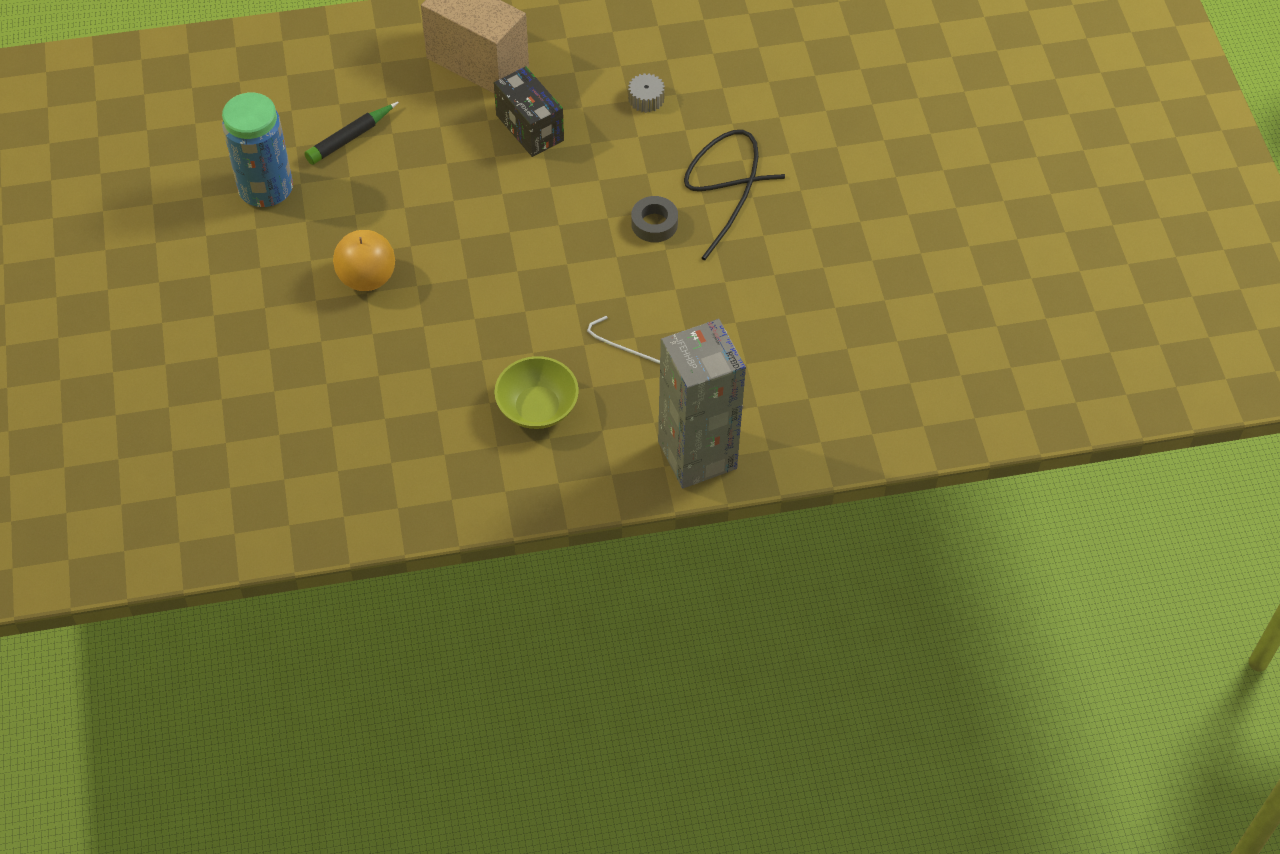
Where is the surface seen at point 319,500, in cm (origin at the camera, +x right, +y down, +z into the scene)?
(-35.4, 8.1, 232.4)

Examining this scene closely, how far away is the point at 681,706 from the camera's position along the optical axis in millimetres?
2997

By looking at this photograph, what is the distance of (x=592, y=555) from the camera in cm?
313.0

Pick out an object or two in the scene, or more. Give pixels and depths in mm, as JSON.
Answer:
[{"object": "marker", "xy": [346, 134], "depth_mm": 2588}, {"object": "bowl", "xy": [536, 392], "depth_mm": 2398}]

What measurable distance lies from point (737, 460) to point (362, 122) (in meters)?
0.667

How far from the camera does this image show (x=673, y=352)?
7.181 feet

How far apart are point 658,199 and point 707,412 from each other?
408 millimetres

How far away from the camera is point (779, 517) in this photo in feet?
10.391

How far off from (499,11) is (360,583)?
0.932m

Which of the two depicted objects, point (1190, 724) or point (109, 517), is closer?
point (109, 517)

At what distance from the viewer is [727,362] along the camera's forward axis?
2182 millimetres

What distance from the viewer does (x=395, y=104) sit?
262.4cm

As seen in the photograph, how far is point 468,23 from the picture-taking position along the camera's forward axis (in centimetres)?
258.2

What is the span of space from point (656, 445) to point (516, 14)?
1.969ft

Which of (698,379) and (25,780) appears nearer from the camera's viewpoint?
(698,379)

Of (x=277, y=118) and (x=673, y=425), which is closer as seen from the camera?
(x=673, y=425)

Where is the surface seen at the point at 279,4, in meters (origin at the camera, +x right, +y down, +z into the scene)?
(-0.641, -0.751, 3.734)

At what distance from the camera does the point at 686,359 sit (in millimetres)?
2184
